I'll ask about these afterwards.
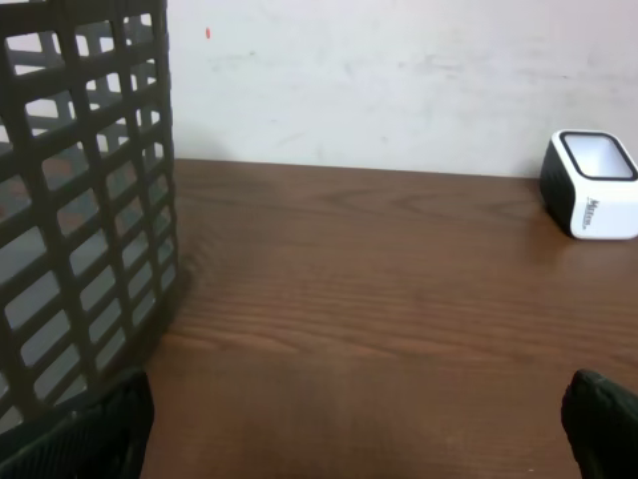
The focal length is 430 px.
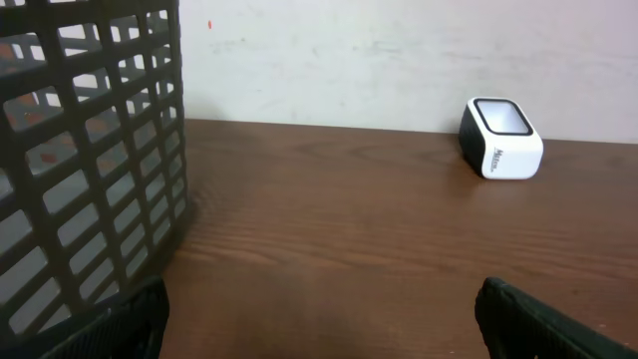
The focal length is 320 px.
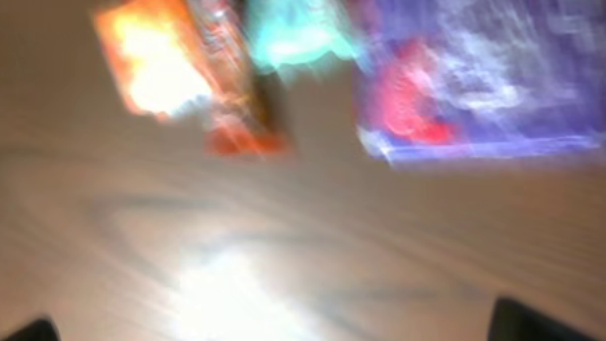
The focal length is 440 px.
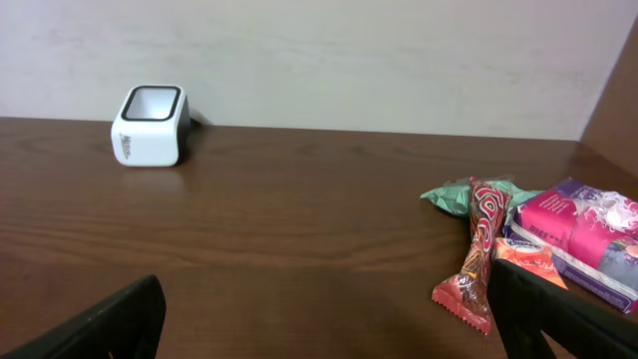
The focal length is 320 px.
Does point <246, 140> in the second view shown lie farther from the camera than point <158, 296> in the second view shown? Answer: yes
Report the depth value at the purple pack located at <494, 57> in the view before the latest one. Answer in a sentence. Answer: The camera depth at the purple pack located at <494, 57> in the view before the latest one is 0.225 m.
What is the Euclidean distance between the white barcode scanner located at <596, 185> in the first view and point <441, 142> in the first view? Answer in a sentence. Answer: Between the white barcode scanner located at <596, 185> in the first view and point <441, 142> in the first view, the distance is 0.197 m.
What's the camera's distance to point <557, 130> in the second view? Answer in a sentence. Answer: In camera coordinates, point <557, 130> in the second view has a depth of 0.594 m.
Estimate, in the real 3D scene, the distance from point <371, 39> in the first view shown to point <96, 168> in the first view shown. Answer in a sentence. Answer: Point <371, 39> in the first view shown and point <96, 168> in the first view shown are 0.381 m apart.
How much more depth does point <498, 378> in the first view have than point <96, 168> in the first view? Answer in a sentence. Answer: Relative to the camera, point <498, 378> in the first view is deeper than point <96, 168> in the first view by 0.084 m.
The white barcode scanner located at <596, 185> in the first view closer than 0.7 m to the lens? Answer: yes
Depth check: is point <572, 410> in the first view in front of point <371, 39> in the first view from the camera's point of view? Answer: yes
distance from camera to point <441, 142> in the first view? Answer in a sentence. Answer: Along the camera's viewing axis, point <441, 142> in the first view is 0.553 m out.
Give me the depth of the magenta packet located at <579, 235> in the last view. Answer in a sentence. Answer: The magenta packet located at <579, 235> in the last view lies at roughly 0.314 m from the camera.
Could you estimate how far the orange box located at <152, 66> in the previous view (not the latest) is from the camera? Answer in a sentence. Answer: The picture puts the orange box located at <152, 66> in the previous view (not the latest) at a depth of 0.273 m.
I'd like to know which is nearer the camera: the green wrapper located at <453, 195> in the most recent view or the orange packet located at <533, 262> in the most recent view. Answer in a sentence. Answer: Weighing the green wrapper located at <453, 195> in the most recent view against the orange packet located at <533, 262> in the most recent view for camera distance, the nearer is the orange packet.
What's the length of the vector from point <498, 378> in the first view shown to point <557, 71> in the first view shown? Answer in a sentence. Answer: The real-world distance between point <498, 378> in the first view shown and point <557, 71> in the first view shown is approximately 0.395 m.
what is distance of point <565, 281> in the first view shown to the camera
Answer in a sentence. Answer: Point <565, 281> in the first view shown has a depth from the camera of 0.384 m.
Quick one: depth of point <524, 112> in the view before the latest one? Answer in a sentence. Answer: The distance between the lens and point <524, 112> in the view before the latest one is 0.228 m.
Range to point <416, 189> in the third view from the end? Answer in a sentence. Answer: Point <416, 189> in the third view from the end lies at roughly 0.438 m from the camera.
